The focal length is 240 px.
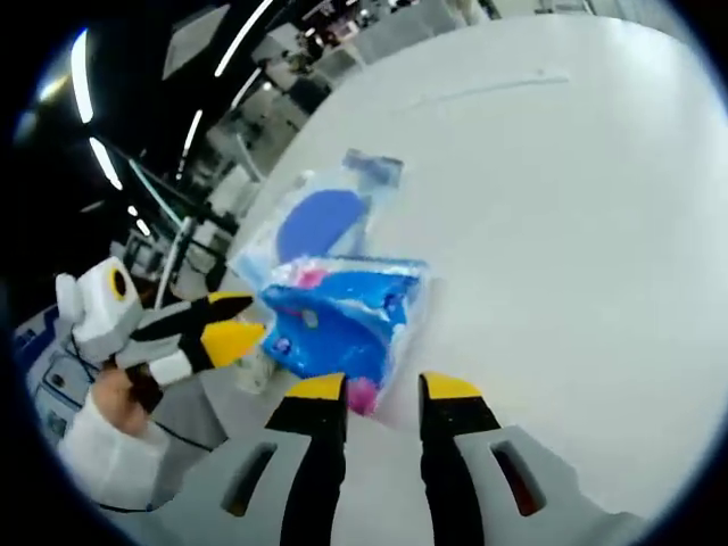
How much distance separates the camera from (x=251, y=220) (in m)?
0.538

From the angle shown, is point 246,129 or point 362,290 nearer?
point 362,290

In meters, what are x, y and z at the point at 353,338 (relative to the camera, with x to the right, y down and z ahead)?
(-0.016, 0.046, 0.148)

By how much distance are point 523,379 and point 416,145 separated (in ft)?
0.880

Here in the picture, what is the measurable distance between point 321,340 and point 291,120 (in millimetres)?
4490

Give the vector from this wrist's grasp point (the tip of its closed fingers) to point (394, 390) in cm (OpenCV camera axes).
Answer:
(0.0, 3.3, 2.7)

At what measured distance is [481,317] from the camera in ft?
0.470

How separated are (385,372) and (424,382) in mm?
44

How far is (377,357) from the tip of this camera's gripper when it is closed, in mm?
16

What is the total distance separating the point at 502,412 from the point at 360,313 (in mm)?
107

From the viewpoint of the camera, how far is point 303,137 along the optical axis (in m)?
0.624

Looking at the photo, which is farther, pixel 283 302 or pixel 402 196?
pixel 402 196

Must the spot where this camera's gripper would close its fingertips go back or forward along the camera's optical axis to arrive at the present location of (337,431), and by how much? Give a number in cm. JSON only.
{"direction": "back", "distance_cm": 6.5}

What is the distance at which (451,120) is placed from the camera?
25.3 cm

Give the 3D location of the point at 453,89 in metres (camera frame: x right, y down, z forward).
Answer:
(0.117, -0.275, 0.287)

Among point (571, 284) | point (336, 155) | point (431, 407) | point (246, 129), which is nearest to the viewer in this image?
point (431, 407)

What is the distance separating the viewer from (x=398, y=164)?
237 millimetres

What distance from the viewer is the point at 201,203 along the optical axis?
22.85 inches

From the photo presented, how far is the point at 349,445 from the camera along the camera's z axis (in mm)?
150

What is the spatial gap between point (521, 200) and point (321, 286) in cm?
16.6

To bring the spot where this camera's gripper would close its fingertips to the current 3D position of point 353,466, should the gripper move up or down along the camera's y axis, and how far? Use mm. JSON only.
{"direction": "down", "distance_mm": 101}

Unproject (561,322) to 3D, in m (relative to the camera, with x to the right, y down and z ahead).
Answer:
(0.109, 0.033, 0.110)

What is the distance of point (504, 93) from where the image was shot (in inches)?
8.66

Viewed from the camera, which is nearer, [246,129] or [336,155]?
[336,155]

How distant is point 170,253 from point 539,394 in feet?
2.352

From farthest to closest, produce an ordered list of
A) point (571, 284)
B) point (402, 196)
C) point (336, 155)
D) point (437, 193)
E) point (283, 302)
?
point (336, 155)
point (402, 196)
point (437, 193)
point (283, 302)
point (571, 284)

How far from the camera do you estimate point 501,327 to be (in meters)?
0.133
